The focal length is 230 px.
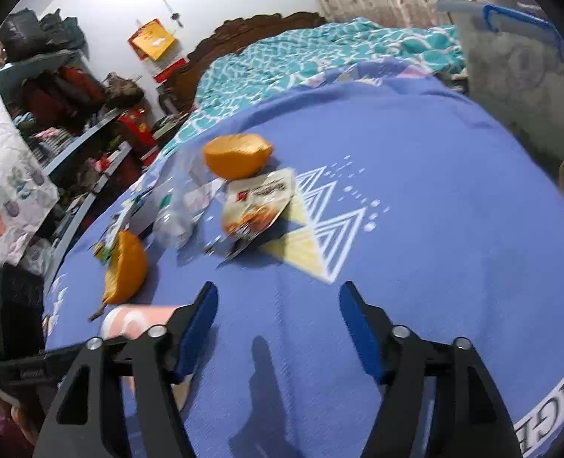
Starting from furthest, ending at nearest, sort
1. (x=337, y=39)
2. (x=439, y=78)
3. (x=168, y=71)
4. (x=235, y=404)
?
(x=168, y=71), (x=337, y=39), (x=439, y=78), (x=235, y=404)

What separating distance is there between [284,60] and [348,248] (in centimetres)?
158.4

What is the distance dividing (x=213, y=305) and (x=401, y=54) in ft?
2.714

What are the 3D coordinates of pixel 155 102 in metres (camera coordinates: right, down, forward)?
(-1.296, -1.315, 1.854)

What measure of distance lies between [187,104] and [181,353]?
243.1 centimetres

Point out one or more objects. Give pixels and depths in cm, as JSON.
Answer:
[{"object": "cup", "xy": [136, 320], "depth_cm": 14.2}]

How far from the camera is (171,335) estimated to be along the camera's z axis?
0.240 ft

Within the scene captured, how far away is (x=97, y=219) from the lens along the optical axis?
1.975ft

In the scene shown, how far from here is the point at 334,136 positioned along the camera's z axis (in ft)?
0.920

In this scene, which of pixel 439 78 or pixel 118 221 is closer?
pixel 118 221

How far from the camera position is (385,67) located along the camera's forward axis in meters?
0.350

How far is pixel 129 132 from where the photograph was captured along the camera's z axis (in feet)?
5.320

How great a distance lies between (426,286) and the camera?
0.387ft

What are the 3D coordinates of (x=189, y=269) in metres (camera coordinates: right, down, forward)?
(-0.094, 0.041, 0.219)

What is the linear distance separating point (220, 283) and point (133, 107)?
7.911 ft

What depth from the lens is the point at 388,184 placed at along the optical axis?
0.609ft

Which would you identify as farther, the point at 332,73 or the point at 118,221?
the point at 332,73

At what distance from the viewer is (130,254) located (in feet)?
0.669
